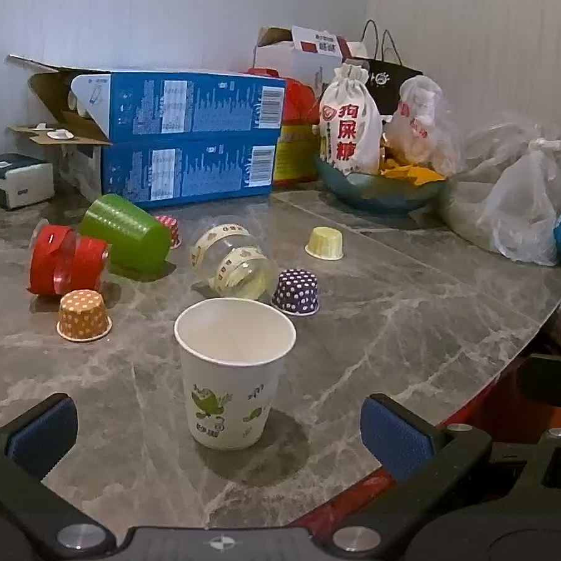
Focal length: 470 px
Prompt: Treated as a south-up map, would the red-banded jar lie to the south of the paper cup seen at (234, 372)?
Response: Yes

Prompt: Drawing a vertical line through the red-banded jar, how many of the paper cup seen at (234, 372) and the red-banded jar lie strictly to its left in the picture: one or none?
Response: None

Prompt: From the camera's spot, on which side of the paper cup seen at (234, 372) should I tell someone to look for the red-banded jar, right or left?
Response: Left

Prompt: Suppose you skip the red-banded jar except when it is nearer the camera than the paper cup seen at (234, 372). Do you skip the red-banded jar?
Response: Yes

